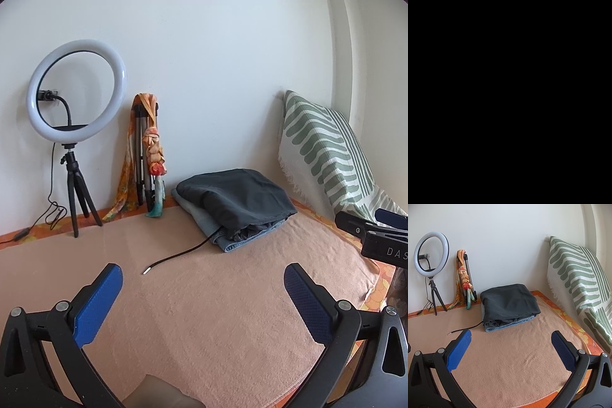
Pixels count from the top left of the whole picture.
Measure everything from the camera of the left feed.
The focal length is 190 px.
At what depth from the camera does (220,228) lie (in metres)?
0.43

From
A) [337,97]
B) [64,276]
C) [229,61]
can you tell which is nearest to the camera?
[64,276]

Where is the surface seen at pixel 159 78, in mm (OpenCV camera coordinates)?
(-127, -361, 462)

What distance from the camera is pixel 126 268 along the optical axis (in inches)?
13.68

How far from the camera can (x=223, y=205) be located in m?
0.42

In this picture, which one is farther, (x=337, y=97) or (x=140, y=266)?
(x=337, y=97)

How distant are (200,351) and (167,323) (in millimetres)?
69

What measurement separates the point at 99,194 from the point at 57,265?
0.859ft

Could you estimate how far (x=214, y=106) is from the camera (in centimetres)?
58.3

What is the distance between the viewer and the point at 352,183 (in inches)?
26.25

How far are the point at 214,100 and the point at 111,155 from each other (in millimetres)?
369

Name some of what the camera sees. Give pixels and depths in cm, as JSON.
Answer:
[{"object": "orange scarf", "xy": [149, 151], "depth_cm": 44.9}, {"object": "black drawstring", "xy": [176, 256], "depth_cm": 39.2}, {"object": "small tripod", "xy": [72, 166], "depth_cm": 37.8}, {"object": "peach blanket", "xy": [207, 314], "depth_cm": 27.5}]

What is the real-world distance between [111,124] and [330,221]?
741 millimetres

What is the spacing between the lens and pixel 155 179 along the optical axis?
1.636 ft

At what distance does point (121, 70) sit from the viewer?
0.33 m

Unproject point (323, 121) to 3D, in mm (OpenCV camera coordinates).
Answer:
(511, -358, 660)

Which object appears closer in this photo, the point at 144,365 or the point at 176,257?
the point at 144,365

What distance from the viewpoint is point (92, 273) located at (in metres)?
0.32
